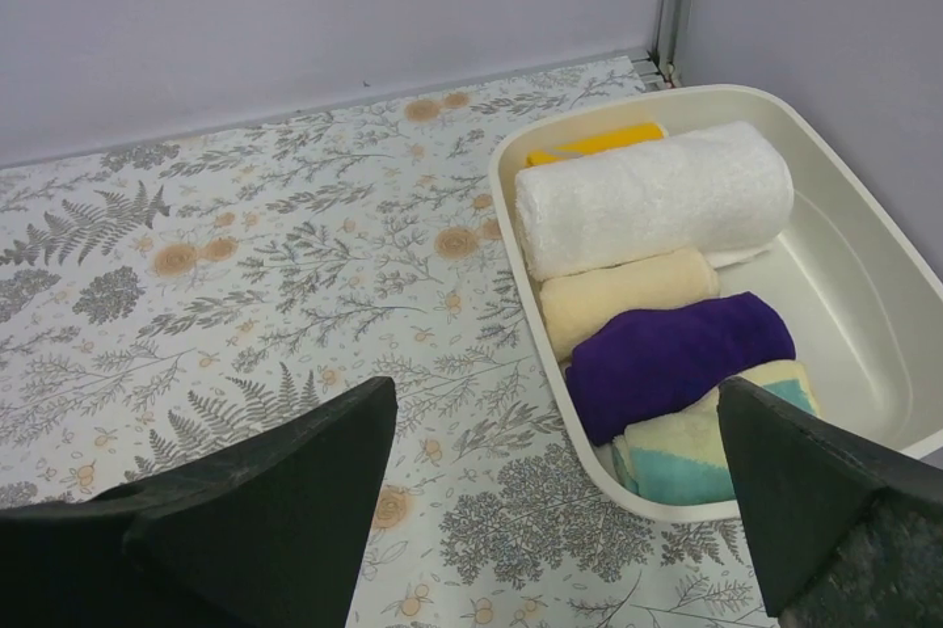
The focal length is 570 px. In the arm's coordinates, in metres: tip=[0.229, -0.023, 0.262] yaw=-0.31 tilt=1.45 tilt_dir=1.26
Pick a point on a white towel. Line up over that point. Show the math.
White towel: pixel (617, 206)
Going straight down, the gripper lands at: (569, 565)
Offset right in the picture ≈ 0.037 m
Offset up in the picture ≈ 0.230 m
Picture right, in the arm's axes = (cos(yaw), sin(yaw)) = (cos(-0.31), sin(-0.31)) = (0.952, -0.305)
Picture up, in the arm's axes = (-sin(yaw), cos(yaw)) = (0.305, 0.952)
Move = offset right × picture right + offset up × picture up = 0.037 × (0.952, -0.305) + 0.230 × (0.305, 0.952) = (0.105, 0.208) m
New position = tip + move = (0.229, -0.023) + (0.105, 0.208) = (0.334, 0.185) m
Length of the move = √(0.105² + 0.208²) = 0.233 m
Lined up before the move (within 0.02 m)? 0.233 ≥ 0.02, so no
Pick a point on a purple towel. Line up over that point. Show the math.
Purple towel: pixel (656, 359)
Going straight down, the gripper lands at: (569, 565)
Offset right in the picture ≈ 0.060 m
Offset up in the picture ≈ 0.118 m
Picture right, in the arm's axes = (cos(yaw), sin(yaw)) = (cos(-0.31), sin(-0.31)) = (0.952, -0.305)
Picture up, in the arm's axes = (-sin(yaw), cos(yaw)) = (0.305, 0.952)
Move = offset right × picture right + offset up × picture up = 0.060 × (0.952, -0.305) + 0.118 × (0.305, 0.952) = (0.093, 0.094) m
New position = tip + move = (0.229, -0.023) + (0.093, 0.094) = (0.322, 0.071) m
Length of the move = √(0.093² + 0.094²) = 0.132 m
Lined up before the move (within 0.02 m)? 0.132 ≥ 0.02, so no
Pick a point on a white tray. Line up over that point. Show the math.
White tray: pixel (891, 350)
Going straight down, the gripper lands at: (569, 565)
Offset right in the picture ≈ 0.242 m
Offset up in the picture ≈ 0.145 m
Picture right, in the arm's axes = (cos(yaw), sin(yaw)) = (cos(-0.31), sin(-0.31)) = (0.952, -0.305)
Picture up, in the arm's axes = (-sin(yaw), cos(yaw)) = (0.305, 0.952)
Move = offset right × picture right + offset up × picture up = 0.242 × (0.952, -0.305) + 0.145 × (0.305, 0.952) = (0.275, 0.064) m
New position = tip + move = (0.229, -0.023) + (0.275, 0.064) = (0.504, 0.041) m
Length of the move = √(0.275² + 0.064²) = 0.282 m
Lined up before the move (within 0.02 m)? 0.282 ≥ 0.02, so no
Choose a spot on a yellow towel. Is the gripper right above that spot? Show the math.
Yellow towel: pixel (662, 282)
Going straight down, the gripper lands at: (569, 565)
Offset right in the picture ≈ 0.071 m
Offset up in the picture ≈ 0.187 m
Picture right, in the arm's axes = (cos(yaw), sin(yaw)) = (cos(-0.31), sin(-0.31)) = (0.952, -0.305)
Picture up, in the arm's axes = (-sin(yaw), cos(yaw)) = (0.305, 0.952)
Move = offset right × picture right + offset up × picture up = 0.071 × (0.952, -0.305) + 0.187 × (0.305, 0.952) = (0.125, 0.156) m
New position = tip + move = (0.229, -0.023) + (0.125, 0.156) = (0.354, 0.133) m
Length of the move = √(0.125² + 0.156²) = 0.200 m
Lined up (within 0.02 m)? 0.200 ≥ 0.02, so no
